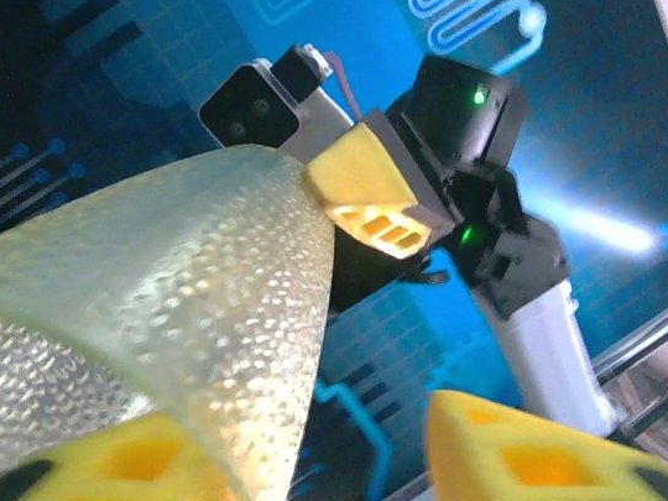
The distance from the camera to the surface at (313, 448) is 77.8 cm.
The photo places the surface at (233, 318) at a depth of 7.6 cm.
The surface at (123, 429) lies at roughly 7.3 cm from the camera.
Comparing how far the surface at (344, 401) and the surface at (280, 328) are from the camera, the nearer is the surface at (280, 328).
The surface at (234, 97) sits 23.6 cm from the camera.
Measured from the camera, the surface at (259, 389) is 7.2 cm away.
